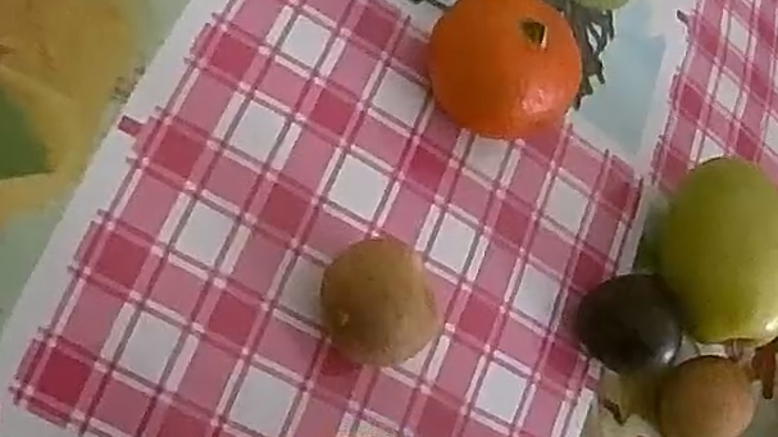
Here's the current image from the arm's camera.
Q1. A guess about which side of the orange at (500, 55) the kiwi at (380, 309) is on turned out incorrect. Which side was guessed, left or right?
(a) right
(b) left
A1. a

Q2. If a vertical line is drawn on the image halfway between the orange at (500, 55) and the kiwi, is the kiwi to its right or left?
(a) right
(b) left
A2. b

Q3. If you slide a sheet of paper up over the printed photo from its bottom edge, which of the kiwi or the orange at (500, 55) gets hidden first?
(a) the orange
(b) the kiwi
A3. b

